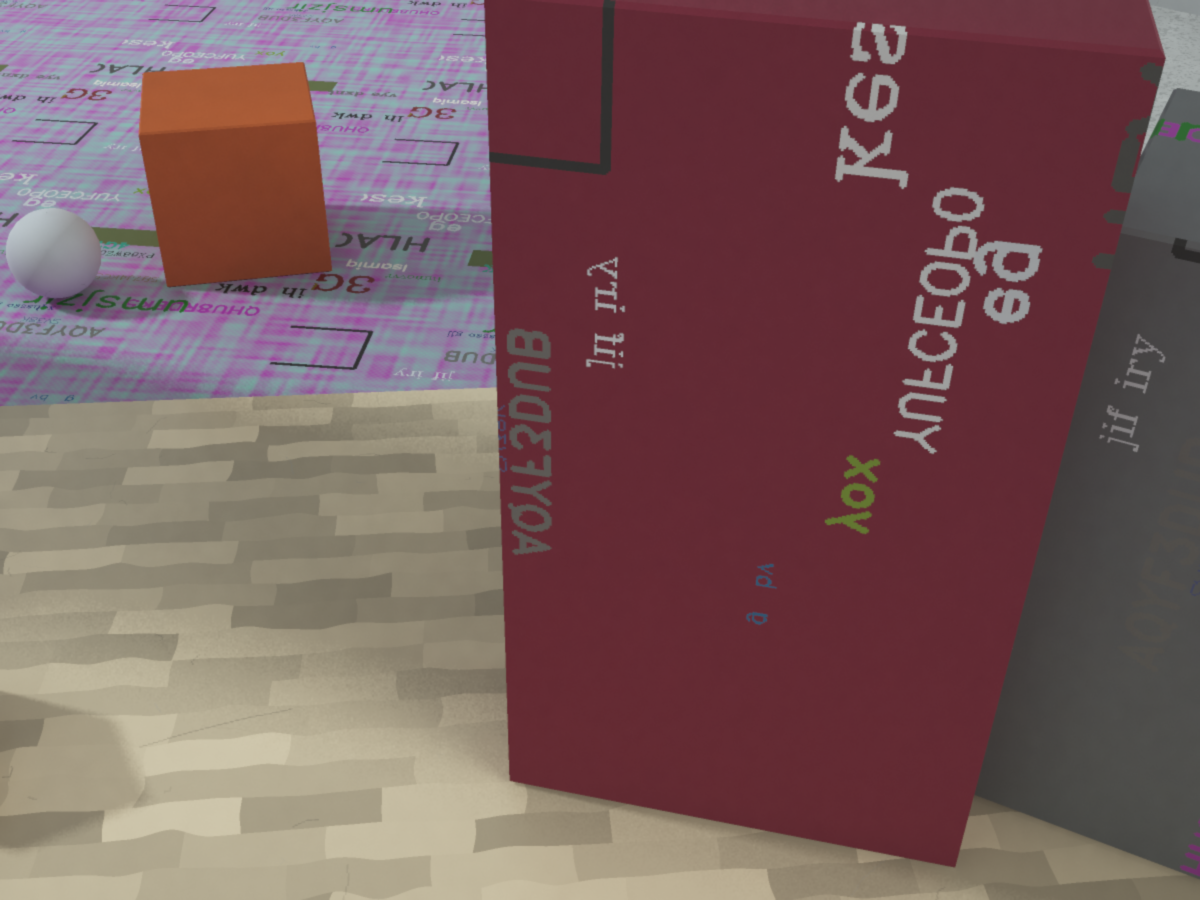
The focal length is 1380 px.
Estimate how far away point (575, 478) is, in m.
0.238
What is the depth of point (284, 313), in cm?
44.8
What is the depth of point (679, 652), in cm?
25.5
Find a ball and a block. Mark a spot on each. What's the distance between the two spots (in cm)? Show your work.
Ball: pixel (53, 253), depth: about 43.5 cm
Block: pixel (234, 173), depth: about 44.3 cm
Offset across the image: about 6.1 cm
Depth offset = 44.3 - 43.5 = 0.8 cm
Total distance = sqrt(offset across the image^2 + depth offset^2) = sqrt(6.1^2 + 0.8^2) = 6.2 cm
